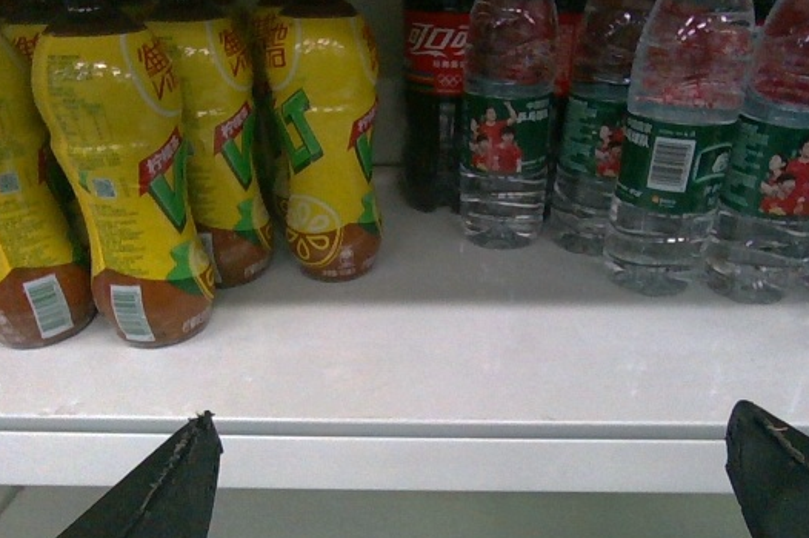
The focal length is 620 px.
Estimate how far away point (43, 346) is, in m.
0.356
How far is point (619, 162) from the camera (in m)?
0.413
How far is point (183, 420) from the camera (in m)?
0.307
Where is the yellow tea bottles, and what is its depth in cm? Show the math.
Pixel: (125, 152)
Opposite edges: (61, 161), (182, 125)
Span in the image = √((182 − 61)² + (161 − 125)²) = 126 px
Actual span ≈ 5.9 cm
Depth = focal length × actual span ÷ span in the image = 620 × 5.9 ÷ 126 = 29.0 cm
